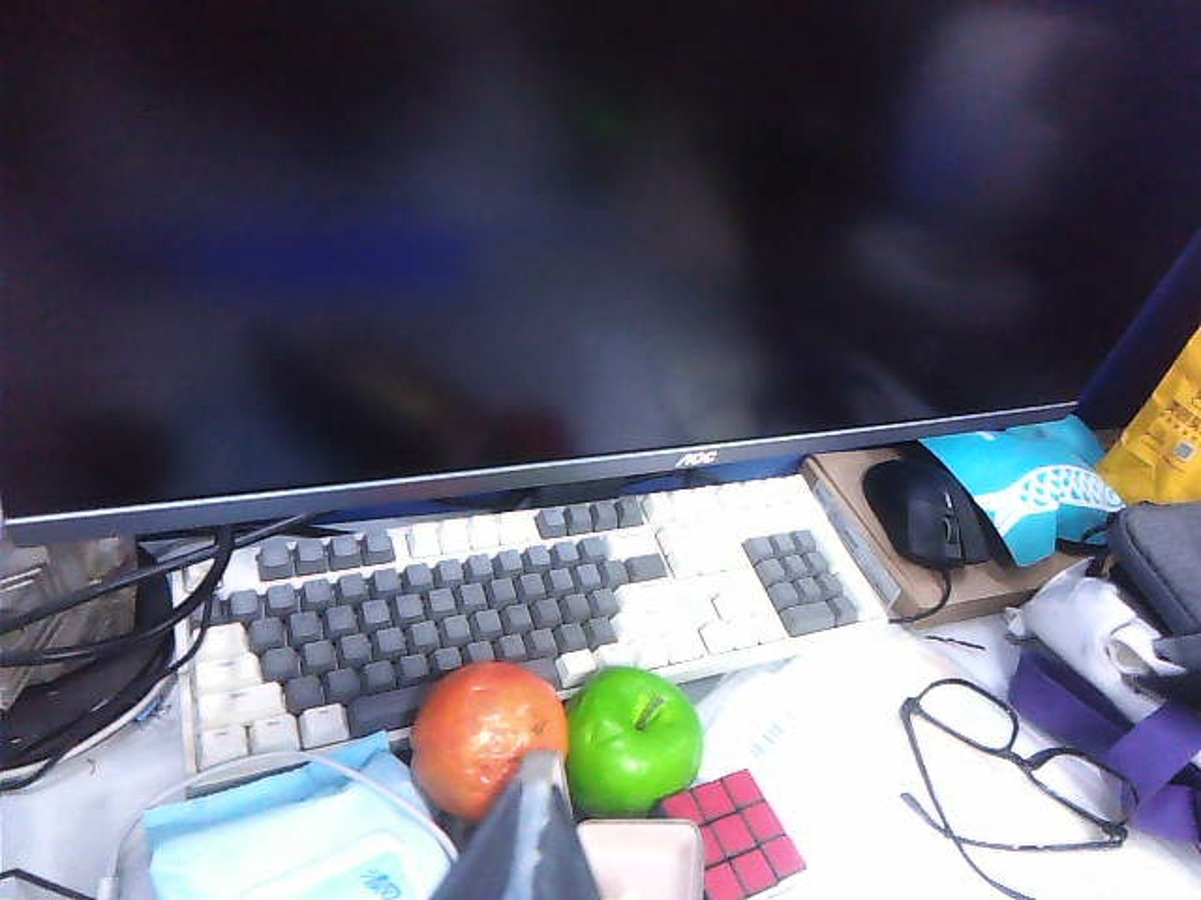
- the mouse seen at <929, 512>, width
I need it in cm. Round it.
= 8
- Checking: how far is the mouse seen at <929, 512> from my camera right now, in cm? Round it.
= 66
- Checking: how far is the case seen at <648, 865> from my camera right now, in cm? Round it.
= 38
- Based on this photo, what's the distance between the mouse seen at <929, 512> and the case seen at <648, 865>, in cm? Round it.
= 39
